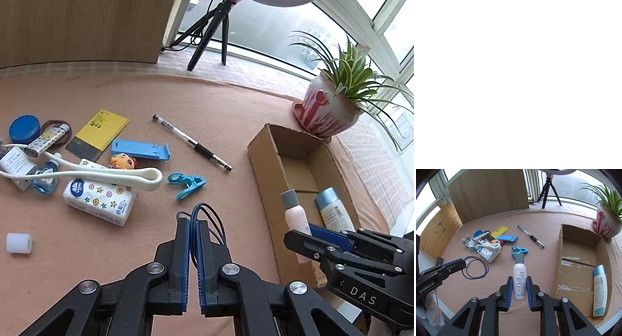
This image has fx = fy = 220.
* **viewer distance to the yellow ruler at x=100, y=135:** 276 millimeters
* **farther of the white massager at x=67, y=173 and the potted plant at x=329, y=106:** The potted plant
* **larger camera distance the point at x=101, y=3 or the tissue pack at x=100, y=202:** The point at x=101, y=3
* **depth at the white cap at x=19, y=242:** 151 millimeters
* **the point at x=209, y=24 depth:** 423 millimeters
* **the point at x=91, y=89 depth estimate:** 318 millimeters
* **the point at x=348, y=140 camera range:** 668 millimeters
* **greater camera distance (the point at x=30, y=155, the point at x=40, y=133):** The point at x=40, y=133
